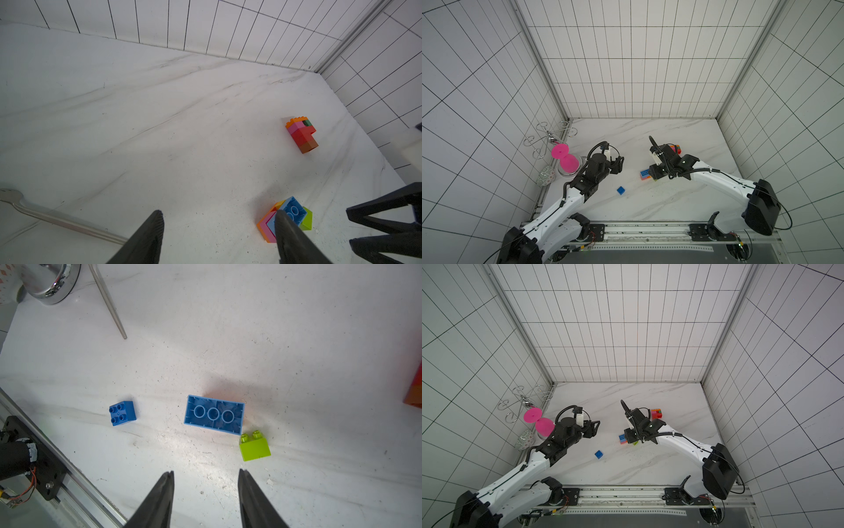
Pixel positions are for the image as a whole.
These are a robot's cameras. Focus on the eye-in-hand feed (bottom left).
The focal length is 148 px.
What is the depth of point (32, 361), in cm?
32.9
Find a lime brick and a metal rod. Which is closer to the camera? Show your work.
Lime brick: at (254, 447), depth: about 17.1 cm
Metal rod: at (107, 300), depth: about 27.8 cm
Compare the depths: 17.1 < 27.8
Closer: lime brick
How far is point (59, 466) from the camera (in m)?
0.280
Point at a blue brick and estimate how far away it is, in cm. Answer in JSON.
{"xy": [214, 415], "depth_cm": 16.8}
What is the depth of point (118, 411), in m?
0.240
